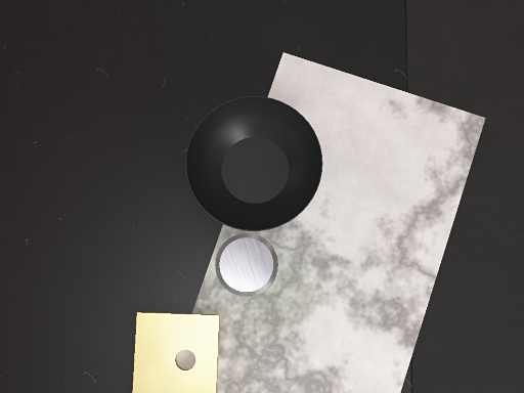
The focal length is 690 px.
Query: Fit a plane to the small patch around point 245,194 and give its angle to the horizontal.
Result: 1°
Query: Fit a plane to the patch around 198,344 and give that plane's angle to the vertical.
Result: 90°
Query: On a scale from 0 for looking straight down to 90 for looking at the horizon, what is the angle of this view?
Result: 7°
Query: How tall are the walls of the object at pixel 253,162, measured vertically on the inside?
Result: 4.2 centimetres
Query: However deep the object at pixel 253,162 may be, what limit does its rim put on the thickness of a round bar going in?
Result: 13.2 centimetres
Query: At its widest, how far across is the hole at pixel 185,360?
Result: 2.1 centimetres
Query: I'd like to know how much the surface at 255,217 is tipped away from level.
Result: 46°
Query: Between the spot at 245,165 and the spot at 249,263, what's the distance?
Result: 16.7 centimetres
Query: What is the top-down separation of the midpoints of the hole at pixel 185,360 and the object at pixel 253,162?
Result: 20.4 centimetres
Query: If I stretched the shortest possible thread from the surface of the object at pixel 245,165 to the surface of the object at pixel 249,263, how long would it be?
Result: 0.8 centimetres
